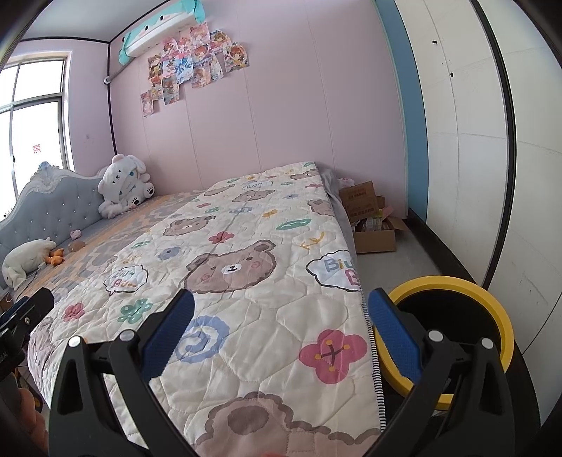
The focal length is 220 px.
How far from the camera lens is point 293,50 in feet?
4.18

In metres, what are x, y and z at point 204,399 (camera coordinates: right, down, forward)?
(-0.090, 0.201, 0.181)

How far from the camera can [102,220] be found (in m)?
1.55

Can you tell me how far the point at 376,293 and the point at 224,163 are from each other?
1875 millimetres

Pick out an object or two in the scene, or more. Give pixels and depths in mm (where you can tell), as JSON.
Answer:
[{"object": "open cardboard box", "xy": [372, 239], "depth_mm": 1424}, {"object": "white wardrobe", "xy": [474, 158]}]

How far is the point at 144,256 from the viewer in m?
0.62

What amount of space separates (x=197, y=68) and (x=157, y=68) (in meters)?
0.54

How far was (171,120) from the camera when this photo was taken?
1.69 metres

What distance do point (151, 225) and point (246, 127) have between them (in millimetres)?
1077

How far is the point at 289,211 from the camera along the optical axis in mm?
769

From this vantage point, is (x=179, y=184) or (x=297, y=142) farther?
(x=179, y=184)

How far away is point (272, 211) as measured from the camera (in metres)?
0.81

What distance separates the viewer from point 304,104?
1.47 m

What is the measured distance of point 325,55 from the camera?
125.1 centimetres

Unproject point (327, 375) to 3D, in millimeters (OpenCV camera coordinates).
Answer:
(54, 176, 210)

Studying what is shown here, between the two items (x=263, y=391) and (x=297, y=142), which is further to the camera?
(x=297, y=142)

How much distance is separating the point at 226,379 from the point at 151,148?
231.2 cm

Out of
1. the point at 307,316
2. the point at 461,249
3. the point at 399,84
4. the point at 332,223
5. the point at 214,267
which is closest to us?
the point at 307,316
